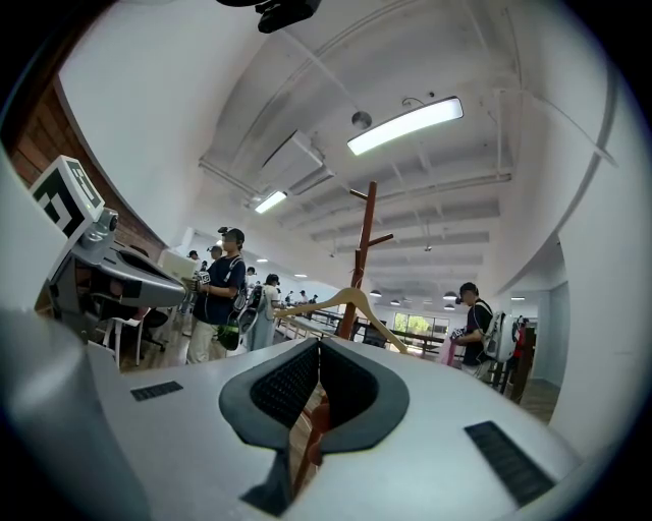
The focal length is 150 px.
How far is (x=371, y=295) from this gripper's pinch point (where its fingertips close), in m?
5.085

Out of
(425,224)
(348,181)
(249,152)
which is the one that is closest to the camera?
(249,152)

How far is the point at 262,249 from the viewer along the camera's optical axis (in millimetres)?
4119

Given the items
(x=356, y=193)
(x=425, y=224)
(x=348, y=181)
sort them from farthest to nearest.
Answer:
1. (x=425, y=224)
2. (x=348, y=181)
3. (x=356, y=193)

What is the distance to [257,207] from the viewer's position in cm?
284.1

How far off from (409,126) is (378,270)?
14.533 feet

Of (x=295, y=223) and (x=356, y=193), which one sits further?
(x=295, y=223)

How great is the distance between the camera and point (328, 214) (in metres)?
3.483

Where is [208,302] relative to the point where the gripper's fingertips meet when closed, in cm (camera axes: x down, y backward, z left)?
(32.7, -103.2, 102.6)

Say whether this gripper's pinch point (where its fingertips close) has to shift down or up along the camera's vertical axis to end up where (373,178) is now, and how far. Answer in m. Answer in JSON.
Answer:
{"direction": "up", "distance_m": 1.435}

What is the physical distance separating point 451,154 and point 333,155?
5.572 feet

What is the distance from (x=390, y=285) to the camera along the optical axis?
4.807 m

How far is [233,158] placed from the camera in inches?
84.14

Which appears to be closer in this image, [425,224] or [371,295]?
[425,224]

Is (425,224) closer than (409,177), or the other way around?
(409,177)

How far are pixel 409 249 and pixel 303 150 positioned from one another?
12.316 ft

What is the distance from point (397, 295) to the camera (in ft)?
15.298

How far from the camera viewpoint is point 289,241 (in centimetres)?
457.3

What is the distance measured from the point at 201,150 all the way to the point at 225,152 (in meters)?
0.464

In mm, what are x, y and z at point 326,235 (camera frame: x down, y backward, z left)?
(-731, -4594, -26)

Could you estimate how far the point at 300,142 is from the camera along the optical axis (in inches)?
55.23

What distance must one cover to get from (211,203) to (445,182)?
15.428ft

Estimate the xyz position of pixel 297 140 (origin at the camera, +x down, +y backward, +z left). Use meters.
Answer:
(-1.265, -1.383, 0.293)

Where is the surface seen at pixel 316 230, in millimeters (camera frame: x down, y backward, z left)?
(-878, -4546, 279)

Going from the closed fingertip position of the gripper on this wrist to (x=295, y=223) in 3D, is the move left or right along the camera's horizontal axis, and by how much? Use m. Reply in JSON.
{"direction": "left", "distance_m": 0.815}

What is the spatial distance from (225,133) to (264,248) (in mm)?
2956

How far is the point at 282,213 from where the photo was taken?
12.846 ft
